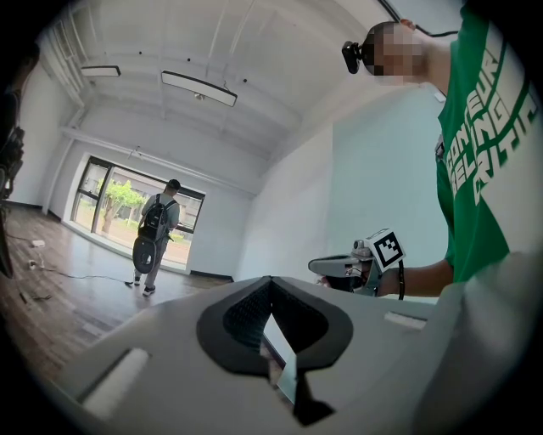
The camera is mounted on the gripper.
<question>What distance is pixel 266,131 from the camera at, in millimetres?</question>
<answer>~2551 mm</answer>
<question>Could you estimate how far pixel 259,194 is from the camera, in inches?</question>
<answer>~109.0 in</answer>
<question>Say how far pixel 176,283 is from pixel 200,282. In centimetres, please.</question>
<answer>~48.8 cm</answer>
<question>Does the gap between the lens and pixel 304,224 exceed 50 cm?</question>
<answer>yep</answer>
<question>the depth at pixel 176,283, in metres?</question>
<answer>~1.792 m</answer>
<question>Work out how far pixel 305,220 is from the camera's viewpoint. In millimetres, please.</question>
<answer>~1247 mm</answer>
